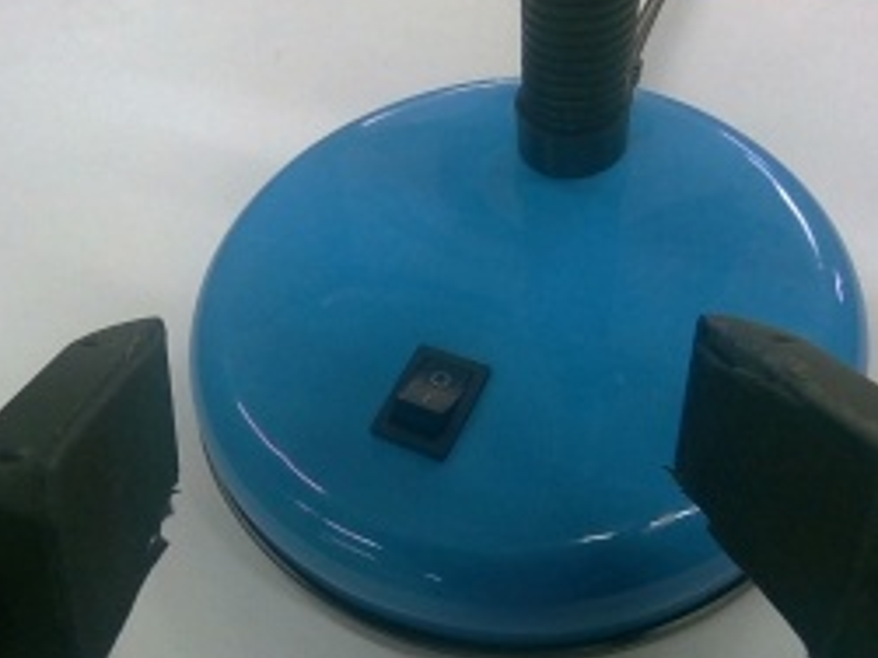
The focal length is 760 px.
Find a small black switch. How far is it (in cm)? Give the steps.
Location: (442, 379)
Opposite edges: (395, 381), (464, 416)
Span in pixels = sqrt((464 - 395)**2 + (416 - 381)**2) = 77 px
Actual span ~ 1.4 cm
Depth = focal length * actual span / span in pixels = 760 * 1.4 / 77 = 13.8 cm
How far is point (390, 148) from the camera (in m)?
0.18
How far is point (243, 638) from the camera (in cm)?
14.9
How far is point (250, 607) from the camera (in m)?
0.15
